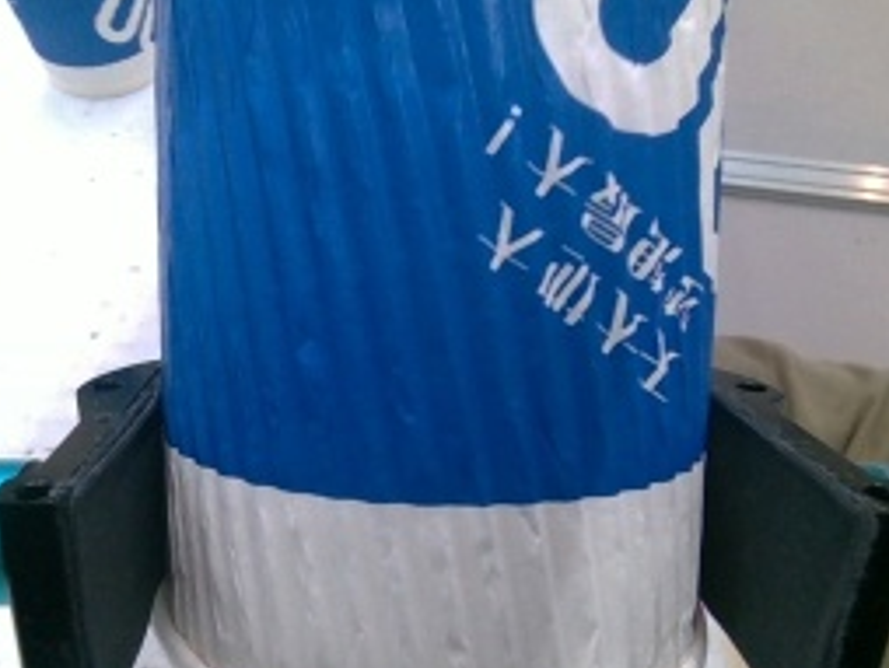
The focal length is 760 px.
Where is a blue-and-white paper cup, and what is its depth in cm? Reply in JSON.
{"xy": [439, 145], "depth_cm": 6.3}
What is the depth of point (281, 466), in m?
0.072
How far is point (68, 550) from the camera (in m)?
0.072
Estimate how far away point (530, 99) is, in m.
0.062
